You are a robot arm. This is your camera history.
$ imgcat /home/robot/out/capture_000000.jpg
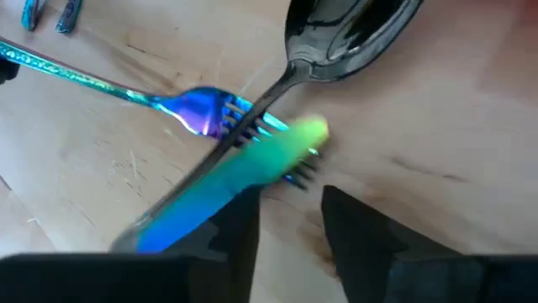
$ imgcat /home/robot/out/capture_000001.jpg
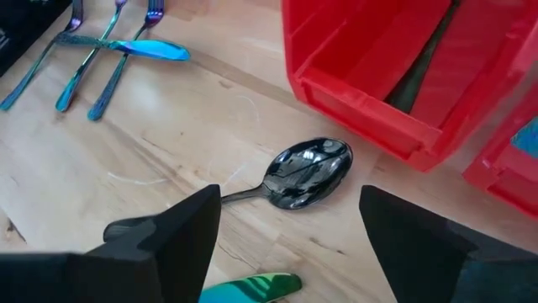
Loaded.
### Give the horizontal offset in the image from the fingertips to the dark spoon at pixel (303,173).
Right by 13 millimeters

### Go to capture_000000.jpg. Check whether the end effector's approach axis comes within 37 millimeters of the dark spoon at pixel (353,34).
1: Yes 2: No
2

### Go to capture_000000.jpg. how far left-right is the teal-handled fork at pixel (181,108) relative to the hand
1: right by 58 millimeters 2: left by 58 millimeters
2

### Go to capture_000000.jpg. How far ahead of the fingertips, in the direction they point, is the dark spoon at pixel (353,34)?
19 millimeters

